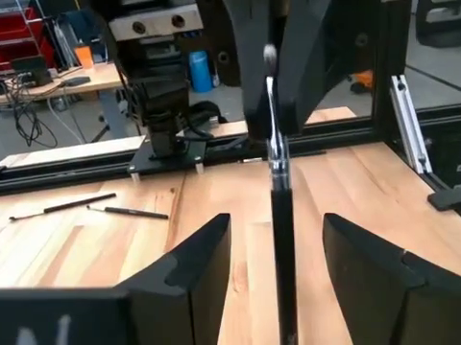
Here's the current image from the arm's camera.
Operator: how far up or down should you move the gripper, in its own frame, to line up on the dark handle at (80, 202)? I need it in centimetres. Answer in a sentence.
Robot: Move 14.3 cm down.
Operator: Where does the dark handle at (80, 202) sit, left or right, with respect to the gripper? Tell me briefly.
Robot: Going by the photo, left.
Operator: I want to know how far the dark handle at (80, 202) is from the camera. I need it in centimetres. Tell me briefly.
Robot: Roughly 46.7 cm.
